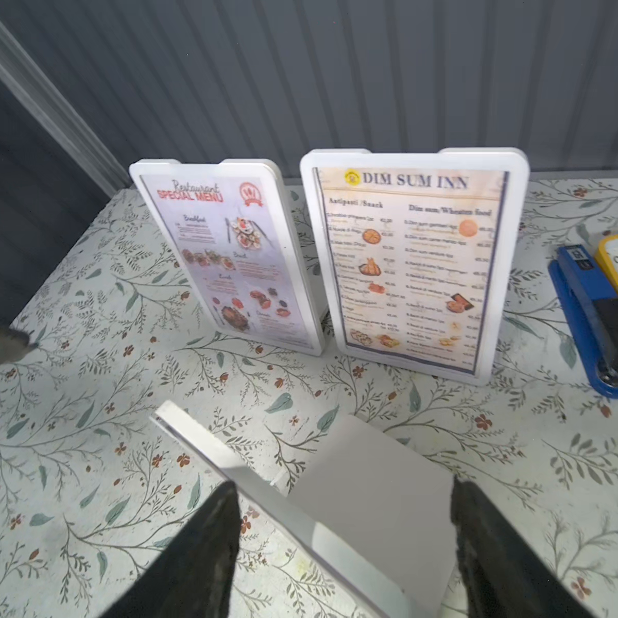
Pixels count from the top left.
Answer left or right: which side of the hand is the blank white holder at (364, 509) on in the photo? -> Right.
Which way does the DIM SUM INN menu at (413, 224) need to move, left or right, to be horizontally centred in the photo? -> Left.
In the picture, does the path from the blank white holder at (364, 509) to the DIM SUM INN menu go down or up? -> Up.
